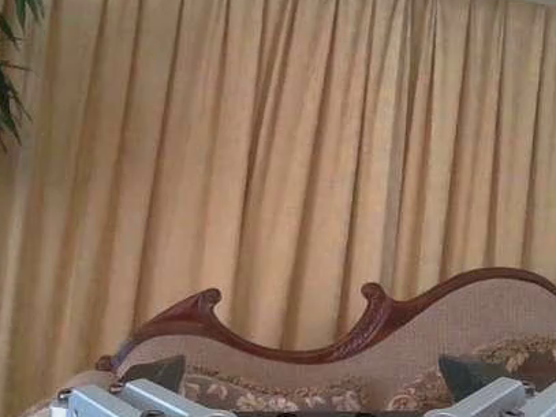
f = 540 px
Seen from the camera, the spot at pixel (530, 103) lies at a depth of 101.9 in.
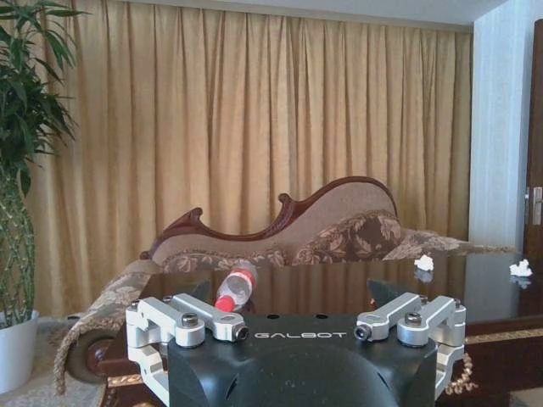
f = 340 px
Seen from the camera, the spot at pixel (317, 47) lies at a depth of 107.1 in.
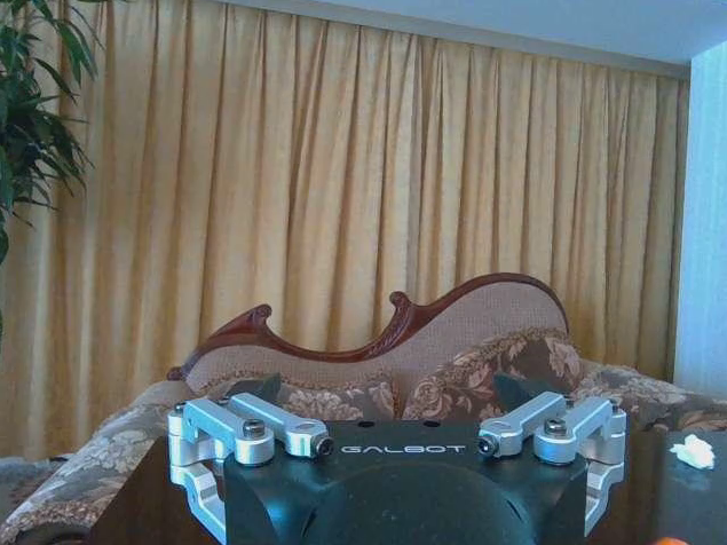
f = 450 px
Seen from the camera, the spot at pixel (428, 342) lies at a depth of 74.5 in.
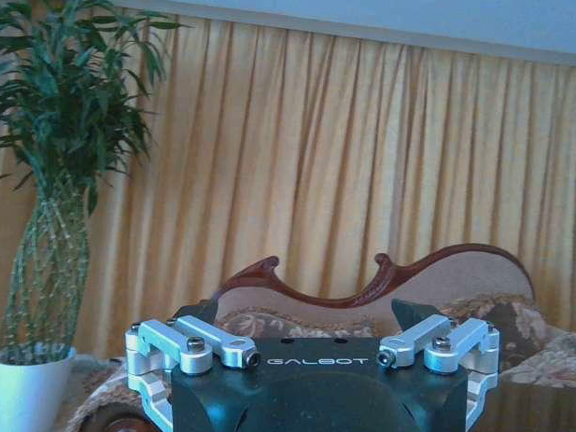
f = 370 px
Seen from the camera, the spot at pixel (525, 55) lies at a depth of 96.8 in.
